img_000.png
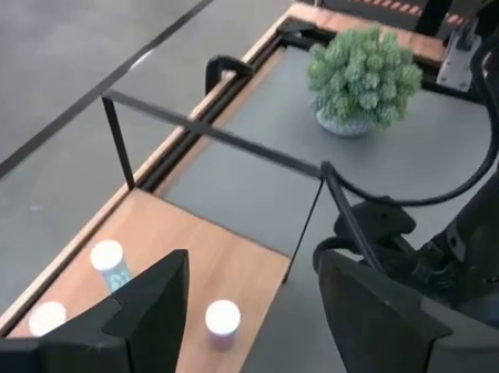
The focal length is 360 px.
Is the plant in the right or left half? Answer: right
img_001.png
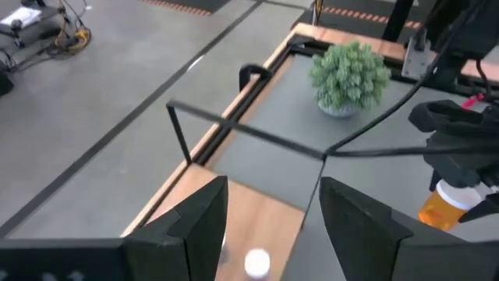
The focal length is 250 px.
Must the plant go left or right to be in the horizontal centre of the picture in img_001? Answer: left
